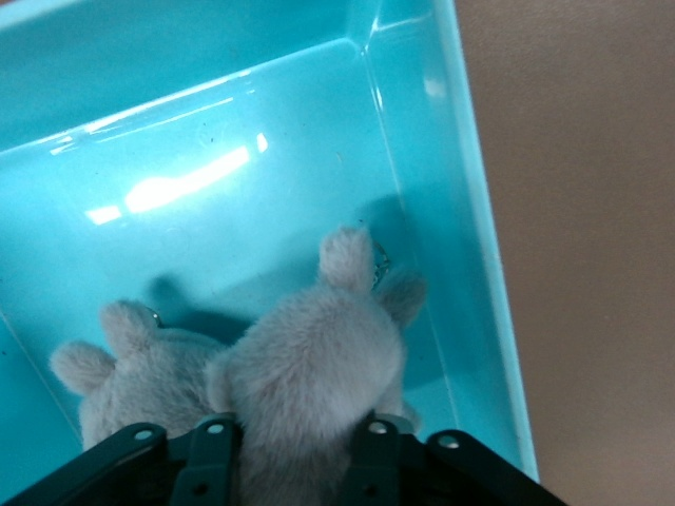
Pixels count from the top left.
Query: Of the two, the grey plush toy @ column 311, row 369 and point column 54, row 158, which one is farther back? Use a full sentence.
Result: Ranking the grey plush toy @ column 311, row 369 and point column 54, row 158 by depth, the farther comes out as point column 54, row 158.
Query: Is point column 119, row 320 in excess of 30 centimetres from the lens? Return a boolean.
Result: False
Query: Quick one: point column 622, row 438 nearer the lens than point column 373, row 226? Return a boolean.
Result: False
Query: What's the distance to point column 51, row 302 from the camera position? Use a full sentence.
Result: The distance from the camera to point column 51, row 302 comes out to 21.4 centimetres.
Query: How far would I have to move to get from the grey plush toy @ column 311, row 369 to point column 373, row 226 in a straight line? Use a full sentence.
Result: The estimated distance from point column 373, row 226 to the grey plush toy @ column 311, row 369 is 10.1 centimetres.
Query: Checking: how far is point column 42, row 34 from my camera right now? Use a full sentence.
Result: Relative to the camera, point column 42, row 34 sits at a depth of 9.8 centimetres.
Query: Estimate how far point column 622, row 438 lies from point column 79, row 52 in the physical scene. Use a full sentence.
Result: A straight line from point column 79, row 52 to point column 622, row 438 would be 32.2 centimetres long.
Query: Estimate the distance that separates point column 54, row 158 and point column 119, row 320. Use a full sentence.
Result: The actual distance between point column 54, row 158 and point column 119, row 320 is close to 8.2 centimetres.
